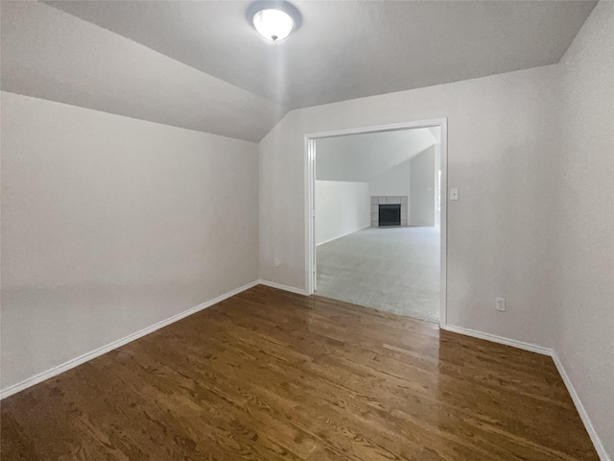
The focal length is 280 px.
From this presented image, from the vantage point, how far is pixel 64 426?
1.61 m

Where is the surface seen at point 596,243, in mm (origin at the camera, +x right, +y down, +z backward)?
(1544, 69, -1485)

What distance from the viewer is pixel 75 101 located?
207 centimetres

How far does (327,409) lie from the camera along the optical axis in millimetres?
1707

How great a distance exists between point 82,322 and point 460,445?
275 cm

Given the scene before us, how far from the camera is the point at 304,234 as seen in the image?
11.8 ft

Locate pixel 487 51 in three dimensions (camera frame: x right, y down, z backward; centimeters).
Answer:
(129, -128, -199)

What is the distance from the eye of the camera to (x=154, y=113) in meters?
2.53

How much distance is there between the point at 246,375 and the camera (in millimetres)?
2049

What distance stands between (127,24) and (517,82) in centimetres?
283

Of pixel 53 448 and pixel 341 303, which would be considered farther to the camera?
pixel 341 303

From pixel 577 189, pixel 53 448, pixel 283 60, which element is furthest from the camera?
pixel 283 60

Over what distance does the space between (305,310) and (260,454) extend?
178 centimetres

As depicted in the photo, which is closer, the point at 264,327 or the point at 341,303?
the point at 264,327

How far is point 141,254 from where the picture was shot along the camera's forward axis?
2623 millimetres

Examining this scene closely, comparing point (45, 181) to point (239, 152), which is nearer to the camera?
point (45, 181)

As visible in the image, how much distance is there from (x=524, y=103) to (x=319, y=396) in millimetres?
2707

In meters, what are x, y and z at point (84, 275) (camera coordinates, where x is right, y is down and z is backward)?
(-1.78, 0.36, -2.23)

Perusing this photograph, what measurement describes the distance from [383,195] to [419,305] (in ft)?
24.0

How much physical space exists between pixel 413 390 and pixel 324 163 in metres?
4.99

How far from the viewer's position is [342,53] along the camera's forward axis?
2074 mm

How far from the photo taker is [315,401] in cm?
177

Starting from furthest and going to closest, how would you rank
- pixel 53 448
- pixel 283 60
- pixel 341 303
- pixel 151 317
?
pixel 341 303
pixel 151 317
pixel 283 60
pixel 53 448
